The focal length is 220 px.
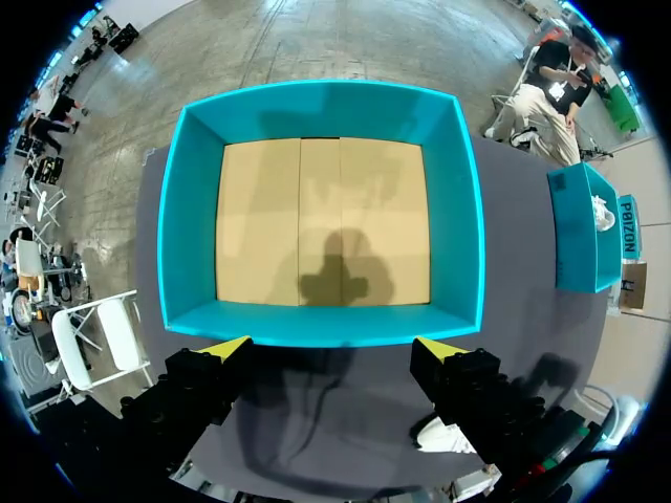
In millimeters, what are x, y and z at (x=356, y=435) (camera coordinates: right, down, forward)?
(48, 367, 344)

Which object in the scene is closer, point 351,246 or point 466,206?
point 466,206

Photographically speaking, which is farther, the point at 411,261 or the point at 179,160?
the point at 411,261

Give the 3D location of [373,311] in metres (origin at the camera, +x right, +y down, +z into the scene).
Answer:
(0.057, 0.078, 0.304)

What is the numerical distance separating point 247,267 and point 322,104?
269 mm

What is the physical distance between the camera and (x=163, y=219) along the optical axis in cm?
20.2

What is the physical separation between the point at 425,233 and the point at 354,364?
248mm

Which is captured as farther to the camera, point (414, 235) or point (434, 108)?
point (414, 235)

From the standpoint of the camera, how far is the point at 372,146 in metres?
0.337

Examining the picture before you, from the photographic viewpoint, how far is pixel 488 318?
346mm

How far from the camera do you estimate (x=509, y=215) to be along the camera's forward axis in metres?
0.346

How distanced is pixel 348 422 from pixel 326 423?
1.70 inches

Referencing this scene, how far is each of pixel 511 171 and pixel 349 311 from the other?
1.501 feet

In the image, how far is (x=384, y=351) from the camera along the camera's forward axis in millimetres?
343

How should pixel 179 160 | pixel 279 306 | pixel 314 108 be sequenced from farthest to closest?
pixel 279 306 > pixel 314 108 > pixel 179 160

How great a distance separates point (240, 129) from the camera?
0.290 metres

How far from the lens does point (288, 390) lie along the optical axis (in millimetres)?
343

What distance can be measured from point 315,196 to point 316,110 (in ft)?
0.440

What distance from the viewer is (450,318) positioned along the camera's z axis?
24.6 centimetres

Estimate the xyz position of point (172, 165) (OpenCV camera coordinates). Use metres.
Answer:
(-0.202, -0.115, 0.206)

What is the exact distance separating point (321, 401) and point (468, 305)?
0.301m

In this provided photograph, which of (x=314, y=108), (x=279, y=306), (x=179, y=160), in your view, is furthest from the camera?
(x=279, y=306)

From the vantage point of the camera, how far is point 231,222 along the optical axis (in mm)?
336
